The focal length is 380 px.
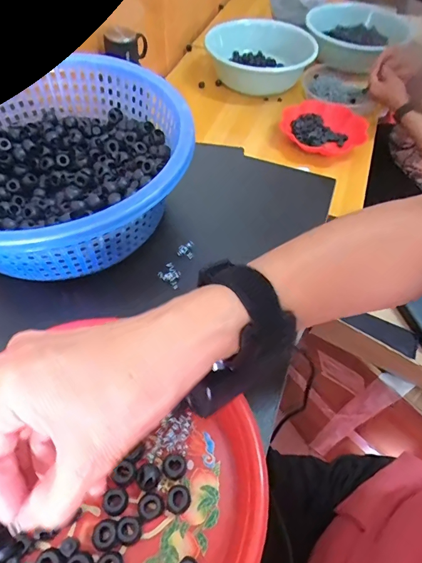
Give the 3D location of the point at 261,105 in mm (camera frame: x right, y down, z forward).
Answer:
(135, -472, 1030)

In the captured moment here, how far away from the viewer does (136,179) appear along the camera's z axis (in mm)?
391

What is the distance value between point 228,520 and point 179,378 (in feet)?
0.490

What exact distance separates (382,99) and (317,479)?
0.913 metres

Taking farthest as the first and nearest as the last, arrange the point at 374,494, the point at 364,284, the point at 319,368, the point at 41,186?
the point at 319,368 > the point at 41,186 > the point at 374,494 > the point at 364,284

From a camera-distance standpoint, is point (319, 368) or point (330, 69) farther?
point (330, 69)

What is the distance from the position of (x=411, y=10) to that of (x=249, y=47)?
0.842 m

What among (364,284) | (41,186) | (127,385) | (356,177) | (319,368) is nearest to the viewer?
(127,385)

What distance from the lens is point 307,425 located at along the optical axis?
3.120 feet

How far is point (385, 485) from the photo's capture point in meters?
0.361

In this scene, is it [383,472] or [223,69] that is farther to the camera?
[223,69]

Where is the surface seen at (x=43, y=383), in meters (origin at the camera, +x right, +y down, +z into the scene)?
(-0.073, 0.045, 0.168)

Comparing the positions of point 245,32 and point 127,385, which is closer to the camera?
point 127,385

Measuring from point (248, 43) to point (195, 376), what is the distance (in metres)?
1.230

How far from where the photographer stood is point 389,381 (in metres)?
0.618

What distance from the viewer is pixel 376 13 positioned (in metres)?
1.155

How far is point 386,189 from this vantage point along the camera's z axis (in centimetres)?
123.5

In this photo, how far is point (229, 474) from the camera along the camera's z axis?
281 millimetres

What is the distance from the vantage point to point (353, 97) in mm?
1094

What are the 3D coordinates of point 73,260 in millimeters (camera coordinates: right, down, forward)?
(-122, -19, 339)

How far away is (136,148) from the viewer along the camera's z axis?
420mm

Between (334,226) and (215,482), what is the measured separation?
20.1 cm

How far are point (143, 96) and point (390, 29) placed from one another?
3.534 ft
